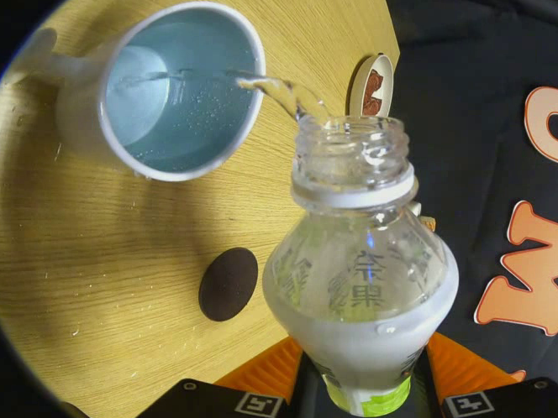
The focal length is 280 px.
At what distance from the camera does the dark round coaster located at 227,284 appear (centimeters)? Answer: 31.7
the white cup located at 180,91 further from lens than the spot at pixel 257,92
(yes/no) Answer: yes
Guess how far the spot at pixel 502,39 is from the lens. [centimeters] Answer: 46.6
If you stretched a string from the white cup located at 180,91 straight to the dark round coaster located at 227,284, how long would it be (centimeters)? Answer: 24.8
Estimate how far from the lens the spot at pixel 194,221 is. [centimeters] Answer: 25.4
What is the distance between the spot at pixel 386,86 and the spot at pixel 355,95, measured point to point (centimeters)? Answer: 15.5
In the actual world, the spot at pixel 192,368 is how far from the spot at pixel 257,92 (centimeters)? Answer: 33.8
